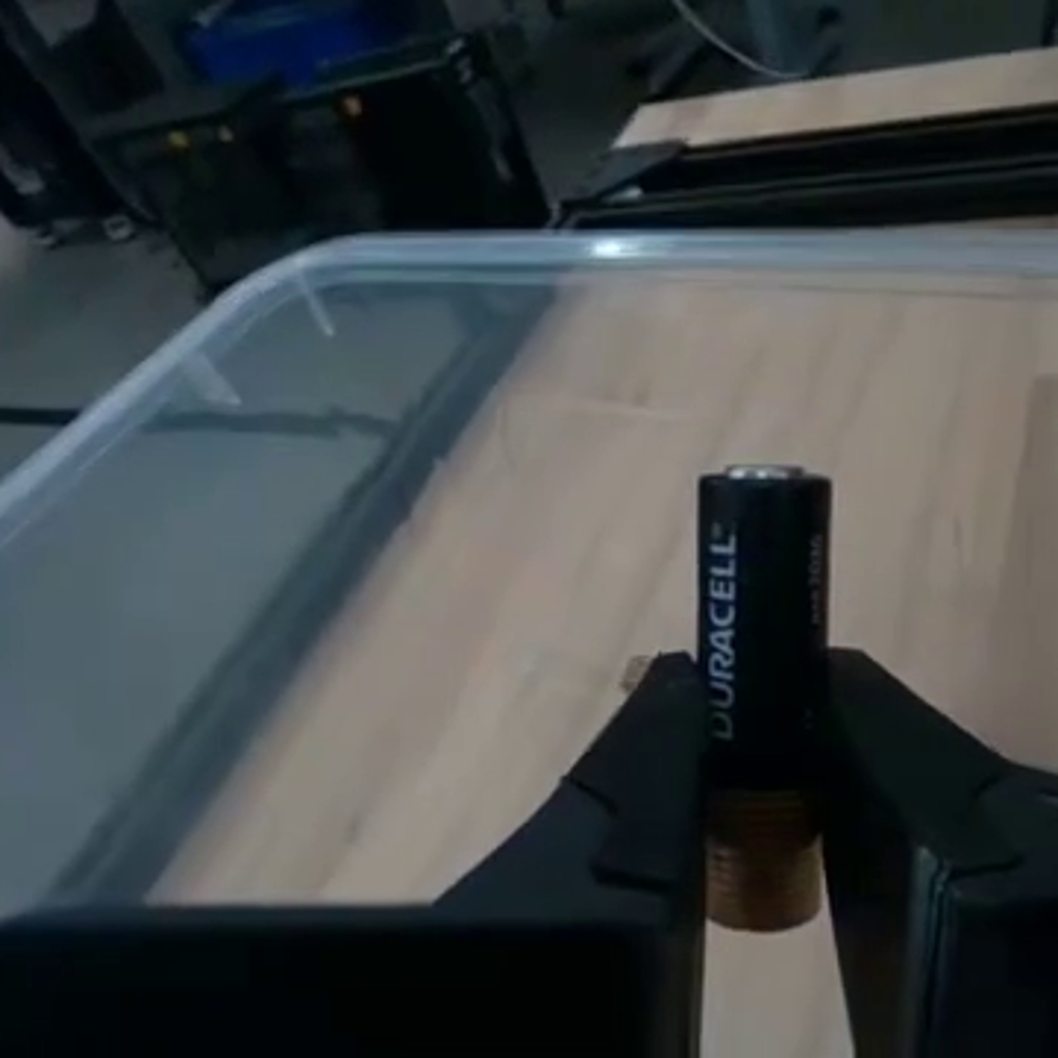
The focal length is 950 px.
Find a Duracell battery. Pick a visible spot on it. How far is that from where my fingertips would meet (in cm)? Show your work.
Where the fingertips would meet: pixel (732, 704), depth ≈ 11.0 cm
Duracell battery: pixel (765, 504), depth ≈ 9.8 cm
Forward = object depth - fingertip depth = 9.8 - 11.0 = -1.2 cm
Right of the fingertips ≈ 0.2 cm
Down from the fingertips ≈ -2.3 cm
Straight-line distance = √(forward² + right² + down²) = √((-1.2)² + 0.2² + (-2.3)²) = 2.6 cm
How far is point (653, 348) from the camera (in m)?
0.453
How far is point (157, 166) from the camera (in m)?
2.535
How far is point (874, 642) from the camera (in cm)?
30.2
